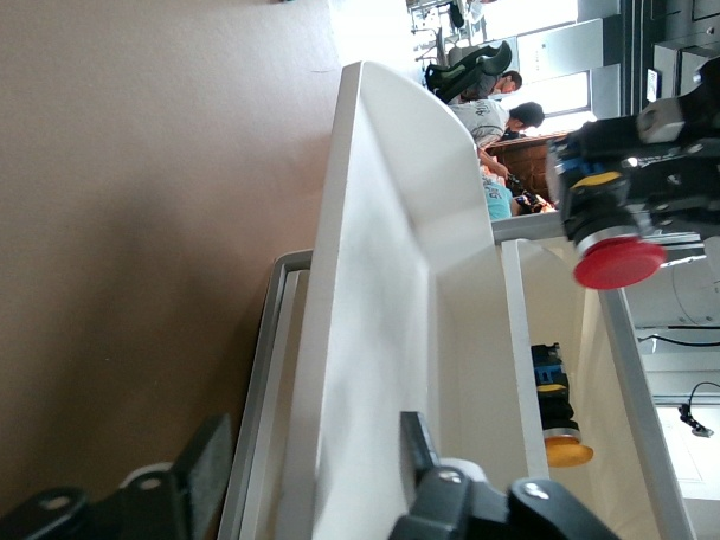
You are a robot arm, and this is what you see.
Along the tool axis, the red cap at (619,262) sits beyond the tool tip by 3.8 in.
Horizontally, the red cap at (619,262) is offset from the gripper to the right.
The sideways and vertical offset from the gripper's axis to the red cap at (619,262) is 6.5 in to the right and 2.1 in up.
